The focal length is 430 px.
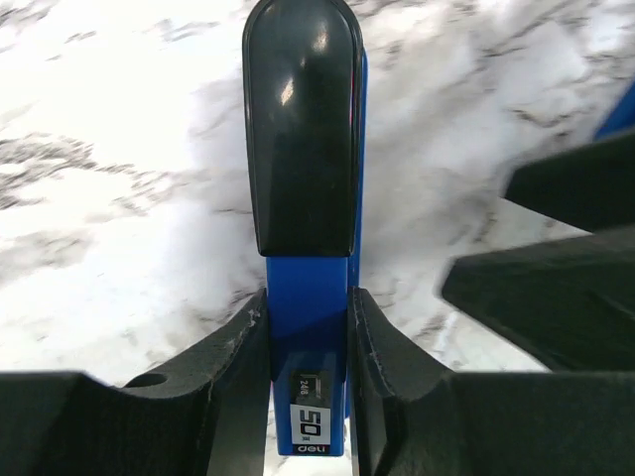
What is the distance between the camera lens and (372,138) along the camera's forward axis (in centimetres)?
17.1

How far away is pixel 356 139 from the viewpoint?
0.350ft

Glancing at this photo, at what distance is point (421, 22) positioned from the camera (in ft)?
0.544

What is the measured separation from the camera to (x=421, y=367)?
0.078 meters

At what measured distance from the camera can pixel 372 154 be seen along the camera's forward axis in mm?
173

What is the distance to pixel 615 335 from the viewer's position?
0.091 meters

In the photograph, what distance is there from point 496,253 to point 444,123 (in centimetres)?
8.7

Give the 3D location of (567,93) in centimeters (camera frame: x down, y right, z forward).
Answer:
(-6.3, 10.9, 18.2)

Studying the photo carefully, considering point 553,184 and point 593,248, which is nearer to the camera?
point 593,248

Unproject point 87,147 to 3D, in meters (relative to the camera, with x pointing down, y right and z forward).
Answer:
(-0.032, -0.081, 0.155)

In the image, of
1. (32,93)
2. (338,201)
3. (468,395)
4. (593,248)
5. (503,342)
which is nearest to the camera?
(468,395)

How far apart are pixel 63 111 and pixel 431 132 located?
13.6 centimetres

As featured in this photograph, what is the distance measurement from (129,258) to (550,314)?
0.143 metres

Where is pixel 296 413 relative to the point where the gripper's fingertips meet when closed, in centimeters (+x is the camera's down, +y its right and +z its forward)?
(3.5, -0.5, -1.2)

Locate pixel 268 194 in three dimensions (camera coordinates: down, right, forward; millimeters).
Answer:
(-11, -12, 110)

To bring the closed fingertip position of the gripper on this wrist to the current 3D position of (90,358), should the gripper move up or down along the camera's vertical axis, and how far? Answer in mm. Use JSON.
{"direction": "down", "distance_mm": 27}

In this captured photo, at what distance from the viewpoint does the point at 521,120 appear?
0.181m

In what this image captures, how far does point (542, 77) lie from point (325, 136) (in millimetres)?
127

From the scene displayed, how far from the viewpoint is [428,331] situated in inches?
7.61

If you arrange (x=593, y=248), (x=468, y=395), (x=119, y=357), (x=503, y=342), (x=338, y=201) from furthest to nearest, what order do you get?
(x=503, y=342) → (x=119, y=357) → (x=338, y=201) → (x=593, y=248) → (x=468, y=395)

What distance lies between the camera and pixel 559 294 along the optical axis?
9.4 centimetres

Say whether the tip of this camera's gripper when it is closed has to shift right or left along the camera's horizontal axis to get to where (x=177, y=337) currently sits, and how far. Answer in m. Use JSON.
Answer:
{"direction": "left", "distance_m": 0.055}

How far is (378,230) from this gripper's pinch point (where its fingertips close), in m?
0.047

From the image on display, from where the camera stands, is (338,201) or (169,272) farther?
(169,272)

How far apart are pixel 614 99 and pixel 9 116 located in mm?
242

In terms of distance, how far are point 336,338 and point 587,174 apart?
106mm

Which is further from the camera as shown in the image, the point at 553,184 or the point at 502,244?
the point at 502,244
